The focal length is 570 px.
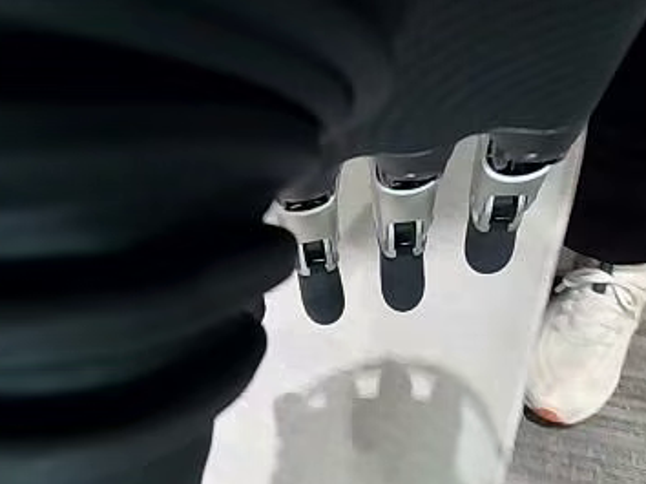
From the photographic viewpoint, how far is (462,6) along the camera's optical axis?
74 millimetres

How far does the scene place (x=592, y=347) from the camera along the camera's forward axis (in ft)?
2.00

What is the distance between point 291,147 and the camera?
6.7cm

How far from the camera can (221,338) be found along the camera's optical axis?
0.215ft

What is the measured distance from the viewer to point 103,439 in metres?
0.05

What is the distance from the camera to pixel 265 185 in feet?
0.22

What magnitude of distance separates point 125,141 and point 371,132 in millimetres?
49

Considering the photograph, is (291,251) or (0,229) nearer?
(0,229)

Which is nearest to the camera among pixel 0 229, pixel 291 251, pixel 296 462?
pixel 0 229

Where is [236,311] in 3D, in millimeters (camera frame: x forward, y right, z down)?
(65, -10, 8)

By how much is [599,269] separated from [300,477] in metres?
0.56

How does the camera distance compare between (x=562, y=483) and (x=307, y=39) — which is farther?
(x=562, y=483)

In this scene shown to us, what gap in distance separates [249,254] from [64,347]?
0.02 metres

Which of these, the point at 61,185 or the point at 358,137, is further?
the point at 358,137

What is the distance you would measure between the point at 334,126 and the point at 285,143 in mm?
13

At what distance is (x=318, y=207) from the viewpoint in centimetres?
15.7

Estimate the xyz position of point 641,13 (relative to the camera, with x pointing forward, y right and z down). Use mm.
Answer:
(84, 42, -30)

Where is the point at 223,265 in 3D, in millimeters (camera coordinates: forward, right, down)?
(61, -10, 3)

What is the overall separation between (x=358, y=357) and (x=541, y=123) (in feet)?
0.49

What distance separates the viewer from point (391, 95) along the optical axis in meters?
0.08

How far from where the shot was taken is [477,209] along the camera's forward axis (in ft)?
0.56

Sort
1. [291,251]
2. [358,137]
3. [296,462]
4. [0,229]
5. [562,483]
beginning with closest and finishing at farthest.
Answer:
[0,229] → [291,251] → [358,137] → [296,462] → [562,483]

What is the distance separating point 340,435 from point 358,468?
0.01 meters
